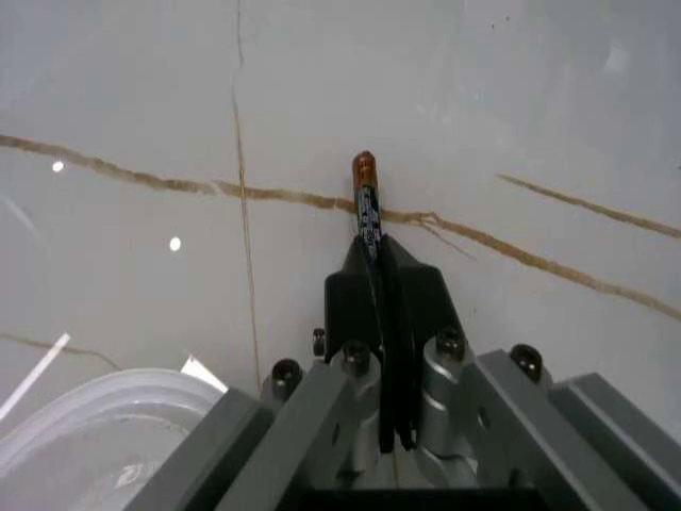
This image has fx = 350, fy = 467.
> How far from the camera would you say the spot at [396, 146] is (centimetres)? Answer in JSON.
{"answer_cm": 14.2}
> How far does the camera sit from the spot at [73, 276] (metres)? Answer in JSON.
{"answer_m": 0.118}
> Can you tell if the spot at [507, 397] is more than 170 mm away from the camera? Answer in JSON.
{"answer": false}
